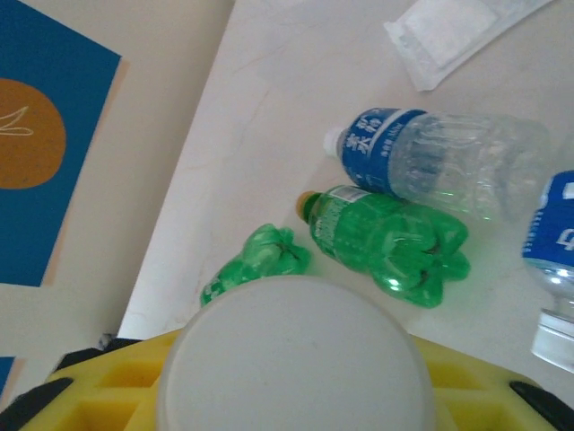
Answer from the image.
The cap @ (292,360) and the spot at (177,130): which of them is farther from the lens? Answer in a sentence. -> The spot at (177,130) sits farther back.
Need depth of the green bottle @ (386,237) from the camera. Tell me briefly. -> About 21.2 centimeters from the camera.
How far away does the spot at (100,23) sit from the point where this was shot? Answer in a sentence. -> I'd say 55.9 centimeters.
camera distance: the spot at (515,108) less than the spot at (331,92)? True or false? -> True.
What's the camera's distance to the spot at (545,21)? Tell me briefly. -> Roughly 24.0 centimeters from the viewpoint.
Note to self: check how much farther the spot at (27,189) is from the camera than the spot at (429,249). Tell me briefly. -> Roughly 33.9 centimeters farther from the camera.
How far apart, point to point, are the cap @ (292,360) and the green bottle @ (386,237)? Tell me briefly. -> Around 16.1 centimeters, point to point.
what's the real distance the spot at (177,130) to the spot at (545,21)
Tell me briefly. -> Roughly 57.9 centimeters.
